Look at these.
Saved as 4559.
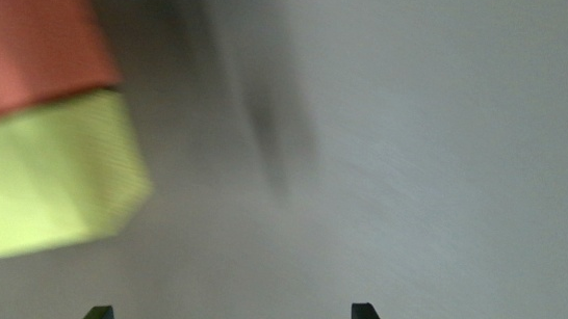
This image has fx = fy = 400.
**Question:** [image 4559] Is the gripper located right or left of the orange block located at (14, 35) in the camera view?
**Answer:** right

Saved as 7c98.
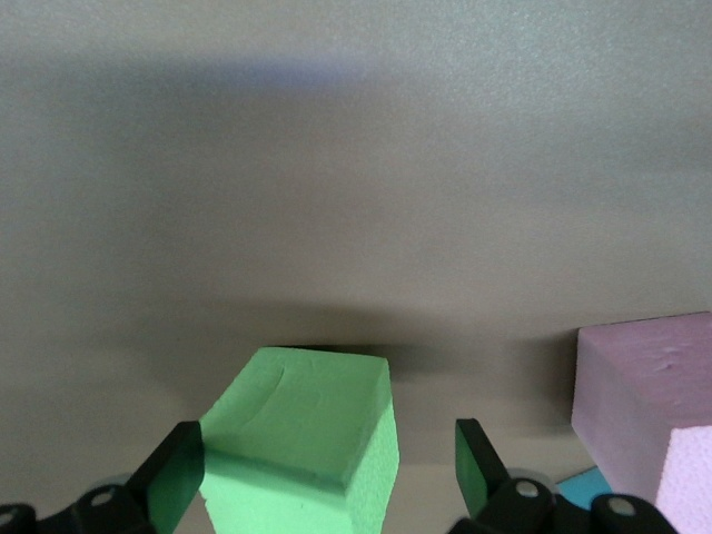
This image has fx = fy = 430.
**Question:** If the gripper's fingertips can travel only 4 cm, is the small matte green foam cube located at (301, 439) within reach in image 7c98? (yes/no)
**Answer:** Yes

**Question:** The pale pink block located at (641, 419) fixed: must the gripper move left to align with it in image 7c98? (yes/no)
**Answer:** No

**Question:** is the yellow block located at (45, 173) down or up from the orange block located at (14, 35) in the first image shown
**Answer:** down

